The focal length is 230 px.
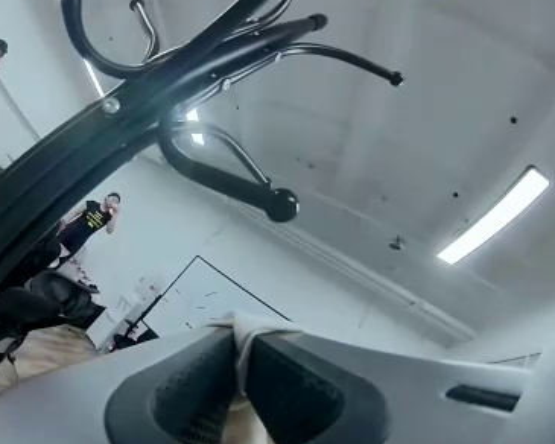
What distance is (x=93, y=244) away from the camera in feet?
9.90

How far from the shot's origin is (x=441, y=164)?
2350mm

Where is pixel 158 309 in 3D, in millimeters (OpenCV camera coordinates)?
(-1148, 889, 2000)

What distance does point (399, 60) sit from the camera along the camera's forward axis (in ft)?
6.03

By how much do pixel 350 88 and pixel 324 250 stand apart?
1.87 m

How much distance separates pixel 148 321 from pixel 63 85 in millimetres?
4959

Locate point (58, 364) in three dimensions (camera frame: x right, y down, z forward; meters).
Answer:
(-1.883, 1.331, 1.293)

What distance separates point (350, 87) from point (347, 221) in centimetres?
186.5

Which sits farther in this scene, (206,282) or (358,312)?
(358,312)

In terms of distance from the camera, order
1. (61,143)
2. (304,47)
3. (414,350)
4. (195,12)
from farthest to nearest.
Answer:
(414,350) → (195,12) → (304,47) → (61,143)

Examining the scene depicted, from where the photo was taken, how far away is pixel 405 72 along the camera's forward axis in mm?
1895

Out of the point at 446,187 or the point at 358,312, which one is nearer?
the point at 446,187

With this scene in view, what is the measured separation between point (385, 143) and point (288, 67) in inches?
56.17

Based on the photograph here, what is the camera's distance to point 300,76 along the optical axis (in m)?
2.40

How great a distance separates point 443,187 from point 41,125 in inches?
274.42

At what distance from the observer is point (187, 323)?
1973mm

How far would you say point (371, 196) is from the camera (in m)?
3.20

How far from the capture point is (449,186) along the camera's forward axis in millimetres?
2458

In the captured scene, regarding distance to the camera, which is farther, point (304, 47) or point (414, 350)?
point (414, 350)

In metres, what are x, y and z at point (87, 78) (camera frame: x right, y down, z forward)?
(-3.895, -3.088, 3.297)

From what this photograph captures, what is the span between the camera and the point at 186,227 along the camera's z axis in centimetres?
341.1

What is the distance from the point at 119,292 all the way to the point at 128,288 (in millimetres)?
149

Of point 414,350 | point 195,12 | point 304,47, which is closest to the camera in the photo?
point 304,47
